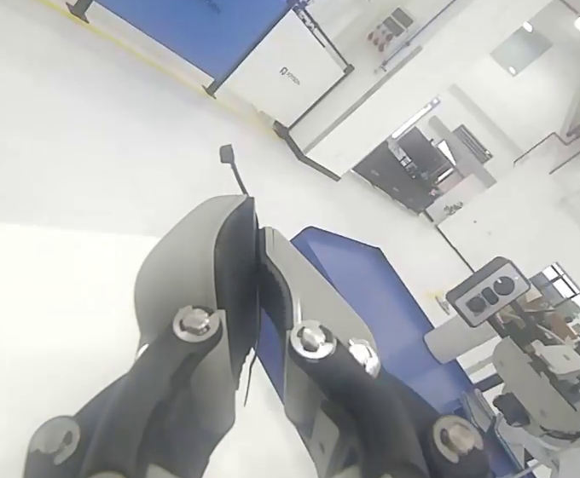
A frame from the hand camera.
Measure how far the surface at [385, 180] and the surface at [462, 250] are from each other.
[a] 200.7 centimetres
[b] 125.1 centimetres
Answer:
[a]
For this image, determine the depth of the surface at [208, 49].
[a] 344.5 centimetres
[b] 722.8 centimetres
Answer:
[a]
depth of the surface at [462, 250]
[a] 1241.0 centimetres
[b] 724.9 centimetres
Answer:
[b]
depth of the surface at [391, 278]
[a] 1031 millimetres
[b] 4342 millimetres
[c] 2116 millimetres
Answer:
[a]
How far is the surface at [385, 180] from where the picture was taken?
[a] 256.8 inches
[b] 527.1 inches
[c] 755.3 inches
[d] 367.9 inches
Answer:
[a]
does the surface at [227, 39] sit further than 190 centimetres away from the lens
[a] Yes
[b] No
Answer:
[a]
